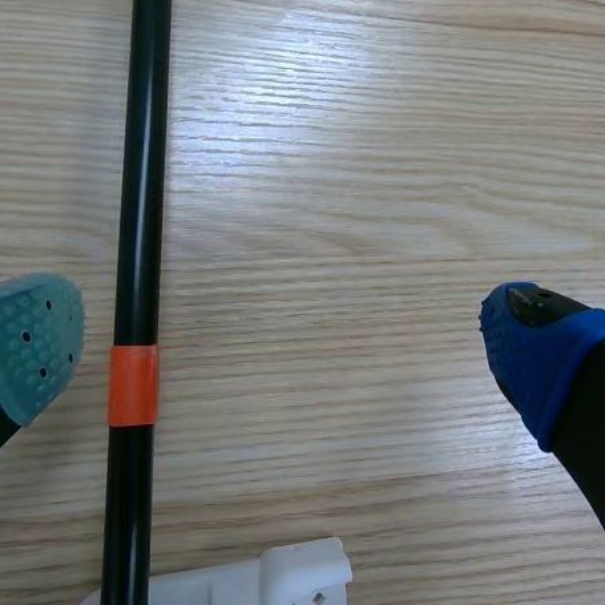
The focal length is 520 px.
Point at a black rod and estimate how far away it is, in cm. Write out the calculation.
Location: (125, 535)
Edge pixels: (118, 285), (159, 286)
Apparent span = sqrt((159 - 118)^2 + (286 - 285)^2) = 41 px
Real span: about 1.1 cm
Depth = focal length * real span / apparent span = 520 * 1.1 / 41 = 14.0 cm
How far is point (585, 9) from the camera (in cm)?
22.1
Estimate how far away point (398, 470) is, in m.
0.184
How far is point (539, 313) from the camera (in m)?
0.095
